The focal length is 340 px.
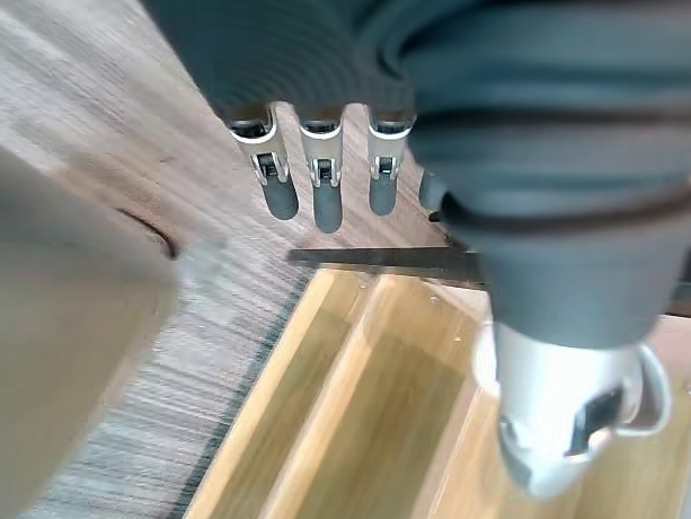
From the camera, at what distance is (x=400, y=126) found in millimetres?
129

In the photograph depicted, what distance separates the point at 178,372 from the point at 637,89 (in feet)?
2.012

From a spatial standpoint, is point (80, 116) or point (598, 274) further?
point (80, 116)

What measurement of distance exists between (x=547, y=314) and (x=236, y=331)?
0.575m

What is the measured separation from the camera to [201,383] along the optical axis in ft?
1.817

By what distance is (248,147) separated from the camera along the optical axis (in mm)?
136

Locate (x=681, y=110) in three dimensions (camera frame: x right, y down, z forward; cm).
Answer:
(4.4, -2.0, 4.4)

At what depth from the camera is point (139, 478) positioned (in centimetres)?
51.4

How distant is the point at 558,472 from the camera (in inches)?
2.98

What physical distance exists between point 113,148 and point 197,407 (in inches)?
16.31

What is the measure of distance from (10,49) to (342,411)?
61.0cm

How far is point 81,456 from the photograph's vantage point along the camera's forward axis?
477 mm

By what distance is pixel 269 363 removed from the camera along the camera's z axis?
0.517 m

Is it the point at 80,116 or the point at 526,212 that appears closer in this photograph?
the point at 526,212

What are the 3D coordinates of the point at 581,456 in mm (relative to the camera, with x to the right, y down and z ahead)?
(51, 42, 71)

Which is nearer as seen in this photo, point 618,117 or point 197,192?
point 618,117

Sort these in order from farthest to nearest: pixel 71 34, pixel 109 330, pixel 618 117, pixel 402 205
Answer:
pixel 402 205 > pixel 71 34 > pixel 109 330 > pixel 618 117

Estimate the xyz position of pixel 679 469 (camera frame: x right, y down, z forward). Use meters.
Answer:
(0.299, 0.189, 0.288)

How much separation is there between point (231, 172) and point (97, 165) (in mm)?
180

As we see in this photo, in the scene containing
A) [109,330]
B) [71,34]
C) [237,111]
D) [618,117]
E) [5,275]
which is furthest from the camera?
[71,34]

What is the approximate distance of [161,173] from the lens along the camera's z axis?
51.7cm

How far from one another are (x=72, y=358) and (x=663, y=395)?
1.236 ft

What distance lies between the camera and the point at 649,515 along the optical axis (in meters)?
0.286
